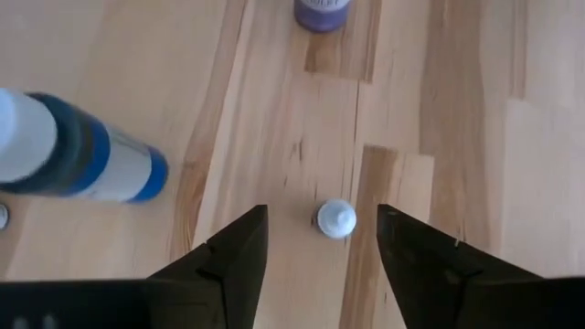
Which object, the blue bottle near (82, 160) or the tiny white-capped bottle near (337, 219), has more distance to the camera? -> the tiny white-capped bottle
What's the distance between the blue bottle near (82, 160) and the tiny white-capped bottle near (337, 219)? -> 0.100m
